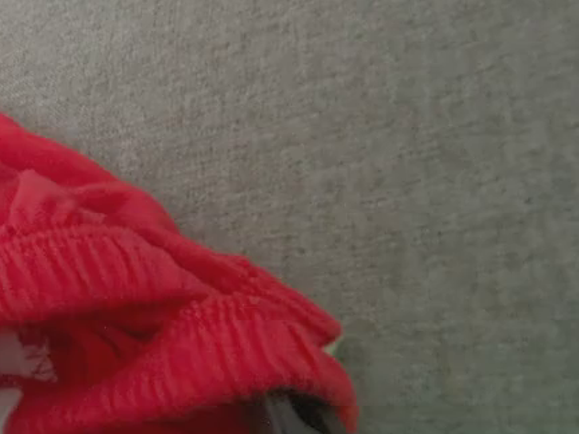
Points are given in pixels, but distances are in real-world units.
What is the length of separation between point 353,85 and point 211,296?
0.058 meters

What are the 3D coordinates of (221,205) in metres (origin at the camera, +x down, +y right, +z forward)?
(-0.002, -0.014, 0.136)

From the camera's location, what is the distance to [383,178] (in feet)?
0.419

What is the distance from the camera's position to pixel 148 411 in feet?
0.306

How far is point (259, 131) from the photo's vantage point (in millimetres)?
142

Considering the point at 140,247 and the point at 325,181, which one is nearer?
the point at 140,247

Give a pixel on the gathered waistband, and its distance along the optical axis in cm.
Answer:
(94,279), 9.6 cm

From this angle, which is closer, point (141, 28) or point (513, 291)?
point (513, 291)

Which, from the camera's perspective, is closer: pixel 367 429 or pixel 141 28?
pixel 367 429

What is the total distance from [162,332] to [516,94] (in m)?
0.074

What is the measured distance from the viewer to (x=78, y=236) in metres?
0.101

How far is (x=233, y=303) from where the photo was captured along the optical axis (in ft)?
0.330

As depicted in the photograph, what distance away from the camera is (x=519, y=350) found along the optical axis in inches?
4.26

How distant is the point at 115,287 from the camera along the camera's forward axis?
0.096m

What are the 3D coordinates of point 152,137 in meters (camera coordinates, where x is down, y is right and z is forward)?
(-0.018, -0.031, 0.152)

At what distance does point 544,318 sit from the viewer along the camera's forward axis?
4.30 inches

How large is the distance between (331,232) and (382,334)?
21mm

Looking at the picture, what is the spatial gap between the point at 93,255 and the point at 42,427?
0.028 m
